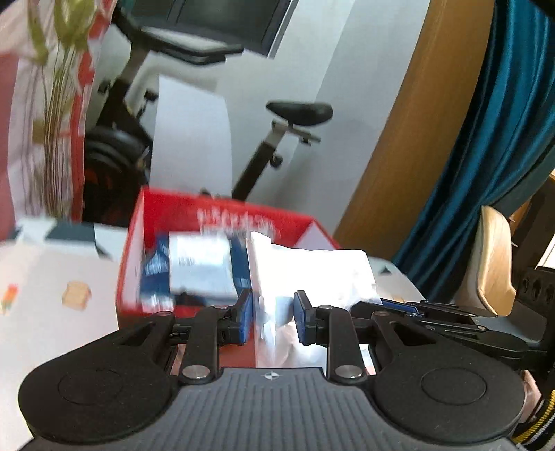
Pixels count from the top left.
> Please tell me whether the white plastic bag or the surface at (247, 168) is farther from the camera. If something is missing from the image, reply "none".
surface at (247, 168)
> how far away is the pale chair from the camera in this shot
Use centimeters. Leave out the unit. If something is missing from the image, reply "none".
54.9
